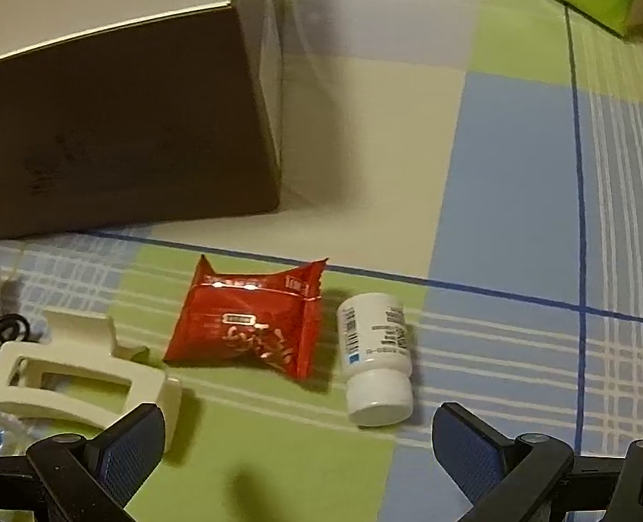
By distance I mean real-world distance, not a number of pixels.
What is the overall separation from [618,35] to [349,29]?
0.223 meters

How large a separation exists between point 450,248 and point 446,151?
6.8 centimetres

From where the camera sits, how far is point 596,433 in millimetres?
189

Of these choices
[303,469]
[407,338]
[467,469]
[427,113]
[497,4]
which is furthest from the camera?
[497,4]

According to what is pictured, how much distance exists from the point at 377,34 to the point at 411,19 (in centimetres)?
3.7

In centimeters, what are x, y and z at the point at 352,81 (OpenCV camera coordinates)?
(2.1, -11.7, 33.1)

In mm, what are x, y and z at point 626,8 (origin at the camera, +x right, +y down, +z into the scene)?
(237, -196, 321)

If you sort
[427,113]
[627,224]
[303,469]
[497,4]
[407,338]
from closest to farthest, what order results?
1. [303,469]
2. [407,338]
3. [627,224]
4. [427,113]
5. [497,4]

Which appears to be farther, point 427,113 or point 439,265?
point 427,113

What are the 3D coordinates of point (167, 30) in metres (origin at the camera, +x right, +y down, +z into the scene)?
(-0.057, -0.087, 0.178)

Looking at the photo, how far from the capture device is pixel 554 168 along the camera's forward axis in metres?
0.274

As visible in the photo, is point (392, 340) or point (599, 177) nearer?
point (392, 340)

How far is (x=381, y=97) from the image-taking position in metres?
0.319

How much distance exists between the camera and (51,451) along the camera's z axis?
81mm

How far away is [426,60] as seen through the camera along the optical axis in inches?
13.35

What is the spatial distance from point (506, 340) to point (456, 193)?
87 millimetres

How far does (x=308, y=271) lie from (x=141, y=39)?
11.7 centimetres

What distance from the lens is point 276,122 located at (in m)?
0.269

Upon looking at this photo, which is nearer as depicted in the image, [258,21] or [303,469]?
[303,469]

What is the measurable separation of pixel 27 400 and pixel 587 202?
0.952ft

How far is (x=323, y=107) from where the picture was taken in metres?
0.317

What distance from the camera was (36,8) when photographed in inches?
15.11

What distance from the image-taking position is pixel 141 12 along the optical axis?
0.406 meters
